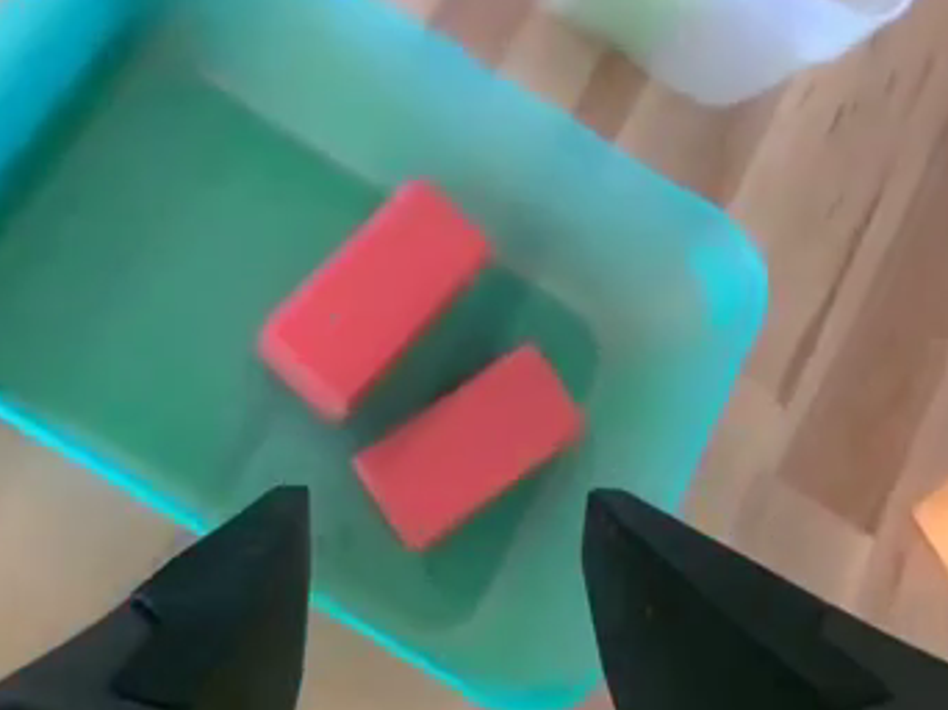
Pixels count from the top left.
> If this photo were placed immediately to the left of another photo, would the teal bin at (181, 106) be closer to the join than to this photo's outer edge?
[A] no
[B] yes
A
> Suppose a toy car drives from the teal bin at (181, 106) straight to the photo's left side. Does it have to cross the middle of the photo?
[A] yes
[B] no
B
